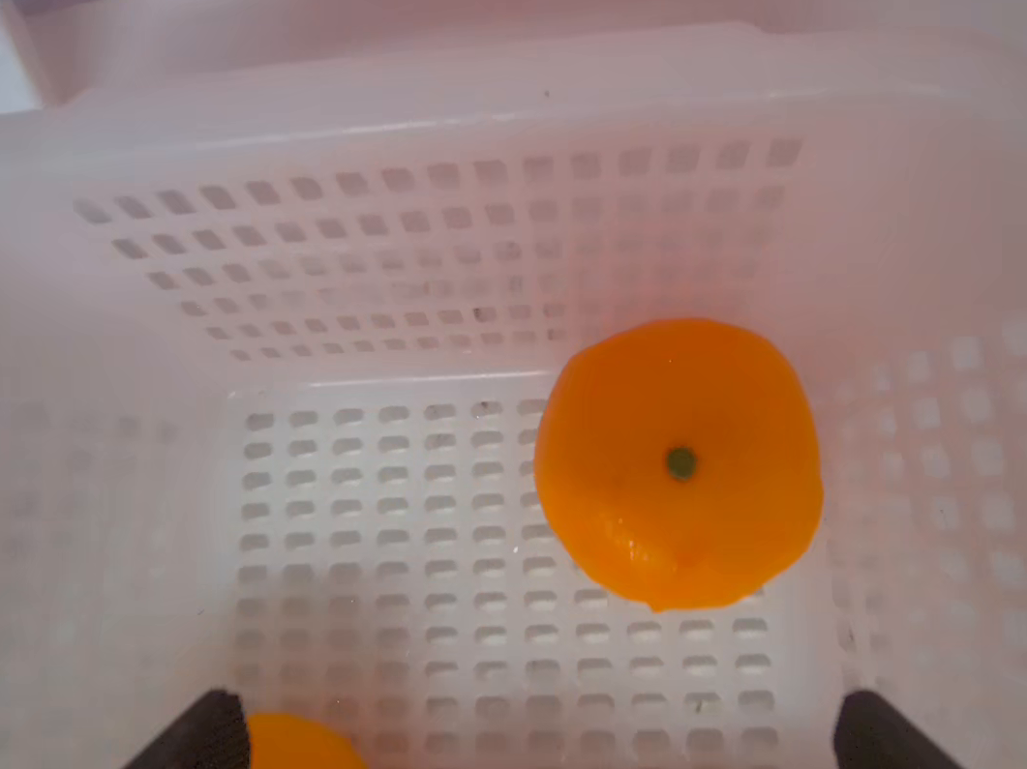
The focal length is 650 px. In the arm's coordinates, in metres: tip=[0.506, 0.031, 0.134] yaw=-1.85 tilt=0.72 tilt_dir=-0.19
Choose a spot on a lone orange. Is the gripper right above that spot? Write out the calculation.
Lone orange: pixel (678, 461)
Spot straight below the gripper: (568, 629)
Gap right in the picture ≈ 0.028 m
Gap up in the picture ≈ 0.042 m
Picture right, in the arm's axes = (cos(yaw), sin(yaw)) = (cos(-1.85), sin(-1.85)) = (-0.276, -0.961)
Picture up, in the arm's axes = (-sin(yaw), cos(yaw)) = (0.961, -0.276)
Move = gap right * picture right + gap up * picture up = 0.028 * (-0.276, -0.961) + 0.042 * (0.961, -0.276) = (0.033, -0.038) m
Target = tip + move = (0.506, 0.031) + (0.033, -0.038) = (0.539, -0.007) m
Distance to move = sqrt(0.033^2 + (-0.038)^2) = 0.050 m
Lined up (within 0.02 m)? 0.050 >= 0.02, so no
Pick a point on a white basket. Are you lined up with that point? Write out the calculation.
White basket: pixel (545, 79)
Spot straight below the gripper: (568, 629)
Gap right in the picture ≈ 0.000 m
Gap up in the picture ≈ 0.110 m
Picture right, in the arm's axes = (cos(yaw), sin(yaw)) = (cos(-1.85), sin(-1.85)) = (-0.276, -0.961)
Picture up, in the arm's axes = (-sin(yaw), cos(yaw)) = (0.961, -0.276)
Move = gap right * picture right + gap up * picture up = 0.000 * (-0.276, -0.961) + 0.110 * (0.961, -0.276) = (0.106, -0.030) m
Target = tip + move = (0.506, 0.031) + (0.106, -0.030) = (0.612, 0.001) m
Distance to move = sqrt(0.106^2 + (-0.030)^2) = 0.110 m
Lined up (within 0.02 m)? 0.110 >= 0.02, so no
